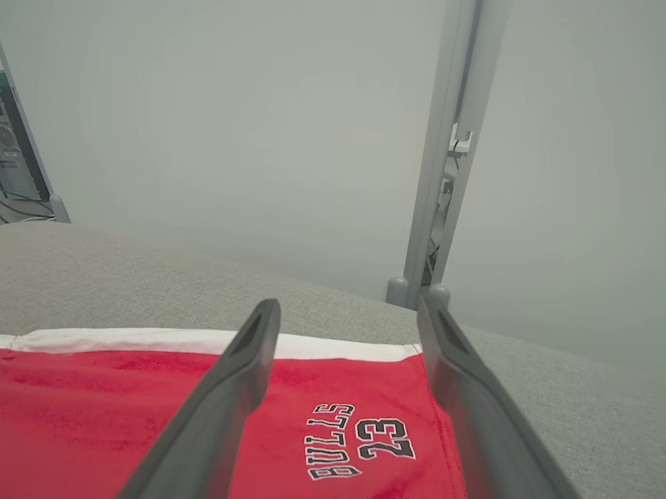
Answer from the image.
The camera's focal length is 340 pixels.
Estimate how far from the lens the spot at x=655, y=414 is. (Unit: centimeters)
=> approximately 23.0 cm
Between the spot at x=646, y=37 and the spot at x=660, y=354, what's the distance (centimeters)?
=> approximately 44.5 cm
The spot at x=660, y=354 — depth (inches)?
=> approximately 19.2 in
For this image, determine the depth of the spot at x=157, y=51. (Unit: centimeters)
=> approximately 63.1 cm
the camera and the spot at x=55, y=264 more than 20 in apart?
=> no
